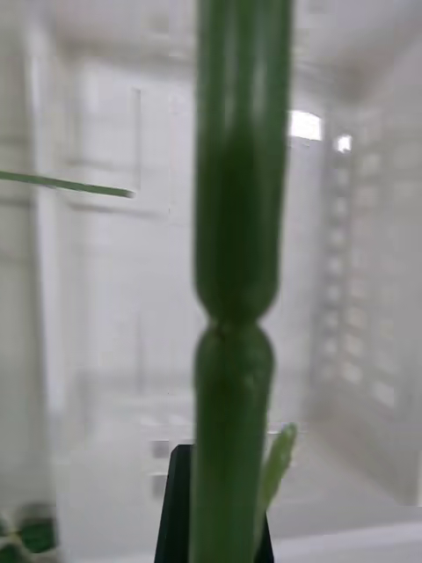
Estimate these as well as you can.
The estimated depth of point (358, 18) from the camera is 225 mm.
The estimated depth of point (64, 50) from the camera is 259 mm.
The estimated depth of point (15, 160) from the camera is 266 mm.
